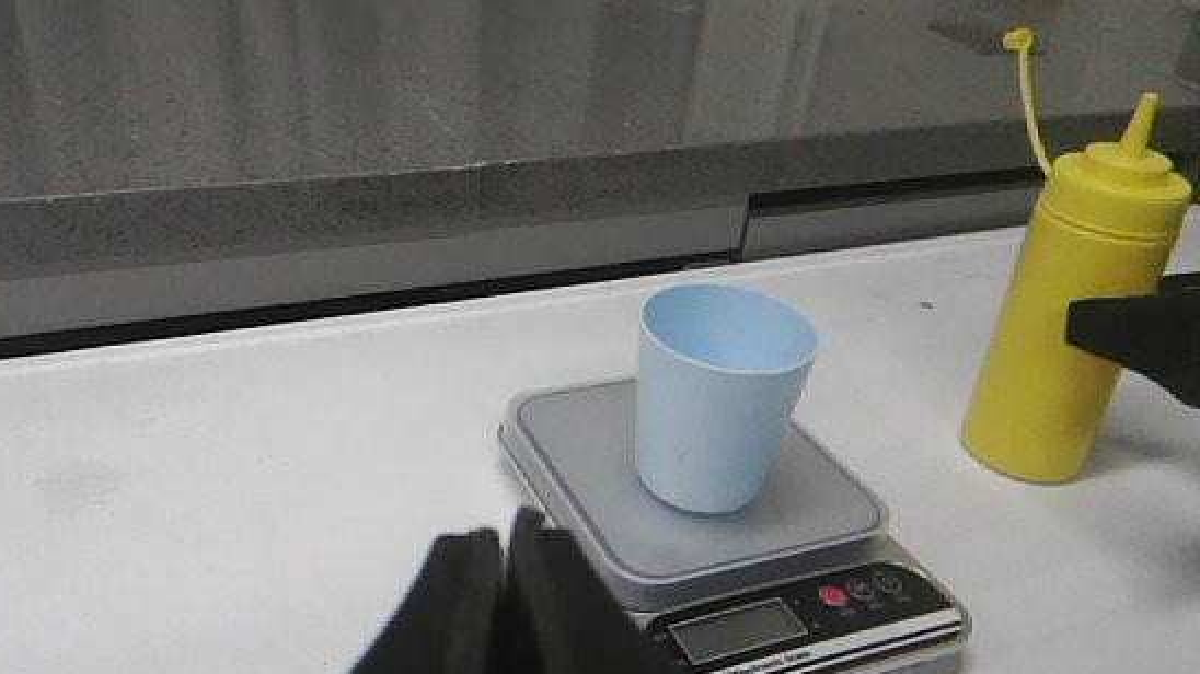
If a hook dragged the scale seen at (x=793, y=611) horizontally until it reached the nearer side edge of the picture, would it move right or left?
right
Pushing it toward the image centre, which direction does the scale seen at (x=793, y=611) go: right or left?
left
